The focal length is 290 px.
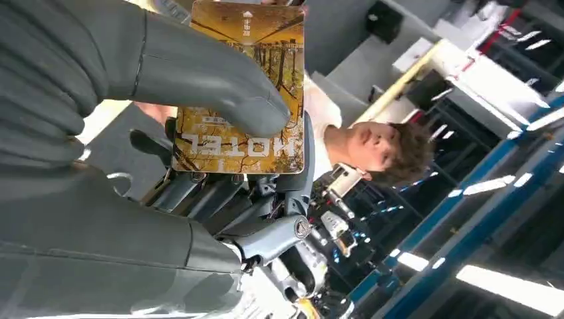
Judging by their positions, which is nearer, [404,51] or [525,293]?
[525,293]

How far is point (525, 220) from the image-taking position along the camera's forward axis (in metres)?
3.290

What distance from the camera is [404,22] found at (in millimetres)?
2640

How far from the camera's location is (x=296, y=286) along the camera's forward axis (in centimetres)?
173.4

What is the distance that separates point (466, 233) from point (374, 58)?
2480mm

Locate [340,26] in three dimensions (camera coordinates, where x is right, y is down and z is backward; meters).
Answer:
(0.537, -1.257, -2.663)

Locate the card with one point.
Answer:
(203, 141)

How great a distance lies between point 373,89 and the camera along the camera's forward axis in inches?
103.25

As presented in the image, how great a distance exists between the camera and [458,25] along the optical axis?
13.474ft

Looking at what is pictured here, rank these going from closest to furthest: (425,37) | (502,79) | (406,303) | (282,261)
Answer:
(282,261), (425,37), (406,303), (502,79)

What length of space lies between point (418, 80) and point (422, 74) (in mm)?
60

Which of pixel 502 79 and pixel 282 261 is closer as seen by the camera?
pixel 282 261

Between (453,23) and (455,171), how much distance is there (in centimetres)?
262.5

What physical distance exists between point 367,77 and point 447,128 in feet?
11.665

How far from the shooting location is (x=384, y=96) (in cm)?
254.6

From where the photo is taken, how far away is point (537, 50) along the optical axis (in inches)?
195.79

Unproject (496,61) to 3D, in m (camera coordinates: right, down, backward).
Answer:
(3.912, -1.839, -5.204)

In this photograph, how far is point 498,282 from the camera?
240.9 centimetres
